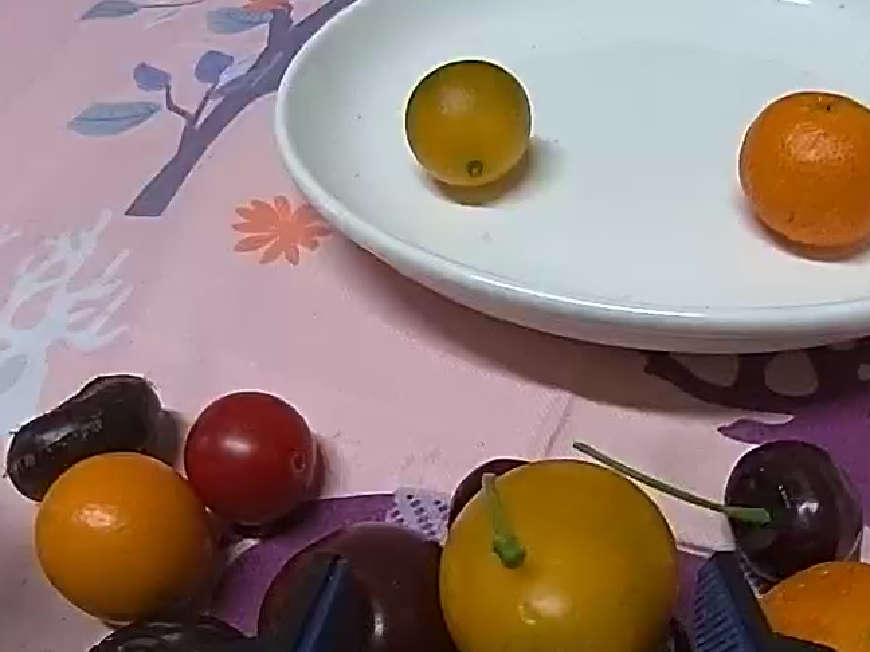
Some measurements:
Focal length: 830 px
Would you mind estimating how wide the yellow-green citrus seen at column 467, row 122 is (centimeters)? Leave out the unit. 3.7
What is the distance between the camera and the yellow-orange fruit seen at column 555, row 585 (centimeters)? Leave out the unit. 11.0
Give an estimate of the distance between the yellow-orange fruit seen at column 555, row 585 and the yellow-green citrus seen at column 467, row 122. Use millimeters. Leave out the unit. 156
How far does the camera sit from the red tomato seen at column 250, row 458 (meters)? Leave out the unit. 0.167
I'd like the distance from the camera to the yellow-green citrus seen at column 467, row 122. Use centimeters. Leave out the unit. 22.9
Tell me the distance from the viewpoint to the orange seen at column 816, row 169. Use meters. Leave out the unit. 0.201
